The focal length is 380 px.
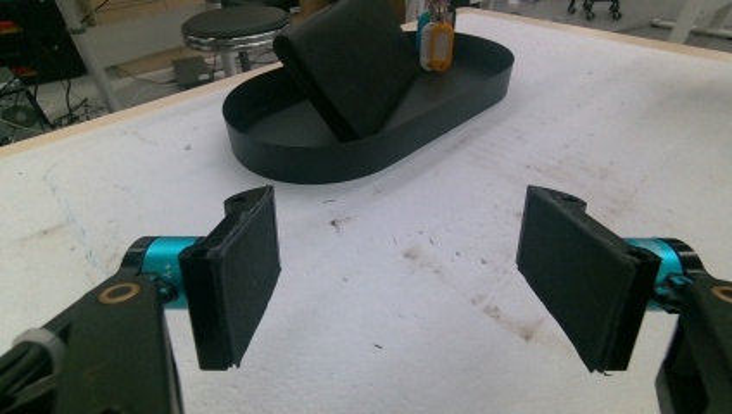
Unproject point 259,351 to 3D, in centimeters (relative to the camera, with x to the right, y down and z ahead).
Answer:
(-4.7, 6.4, 16.6)

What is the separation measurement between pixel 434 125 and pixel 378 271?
0.14m

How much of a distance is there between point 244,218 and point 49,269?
190mm

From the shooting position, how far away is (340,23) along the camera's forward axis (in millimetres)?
300

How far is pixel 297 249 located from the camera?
0.700 ft

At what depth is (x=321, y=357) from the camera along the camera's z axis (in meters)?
0.16

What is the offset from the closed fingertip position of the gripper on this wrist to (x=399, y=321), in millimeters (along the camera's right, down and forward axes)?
(6, 46, 63)

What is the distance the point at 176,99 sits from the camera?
403 mm

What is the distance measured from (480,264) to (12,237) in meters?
0.28

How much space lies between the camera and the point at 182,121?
339mm

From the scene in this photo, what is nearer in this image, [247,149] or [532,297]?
[532,297]

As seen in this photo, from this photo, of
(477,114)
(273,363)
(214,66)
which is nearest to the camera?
(273,363)

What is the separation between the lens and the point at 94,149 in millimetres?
306

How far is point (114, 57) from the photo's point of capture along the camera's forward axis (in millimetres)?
1479

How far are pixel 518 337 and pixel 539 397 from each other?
0.087 feet

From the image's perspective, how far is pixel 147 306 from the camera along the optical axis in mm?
64

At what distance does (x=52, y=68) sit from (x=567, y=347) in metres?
2.65

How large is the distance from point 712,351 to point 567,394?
0.11 meters

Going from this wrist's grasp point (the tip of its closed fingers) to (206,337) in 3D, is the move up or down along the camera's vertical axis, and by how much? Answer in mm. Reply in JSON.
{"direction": "down", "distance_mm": 19}

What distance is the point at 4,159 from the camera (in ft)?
0.98

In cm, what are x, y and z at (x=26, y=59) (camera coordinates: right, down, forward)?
(-177.2, -77.2, 194.5)

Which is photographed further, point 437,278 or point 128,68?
point 128,68

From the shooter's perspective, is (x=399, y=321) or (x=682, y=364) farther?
(x=399, y=321)

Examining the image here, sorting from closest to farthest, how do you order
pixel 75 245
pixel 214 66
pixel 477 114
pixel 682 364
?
pixel 682 364, pixel 75 245, pixel 477 114, pixel 214 66

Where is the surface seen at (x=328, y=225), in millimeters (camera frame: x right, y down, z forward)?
(-23, 11, 229)

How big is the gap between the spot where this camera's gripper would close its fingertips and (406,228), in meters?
0.11

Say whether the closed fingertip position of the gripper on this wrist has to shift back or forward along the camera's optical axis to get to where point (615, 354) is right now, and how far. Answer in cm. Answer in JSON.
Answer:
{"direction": "back", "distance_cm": 4.0}
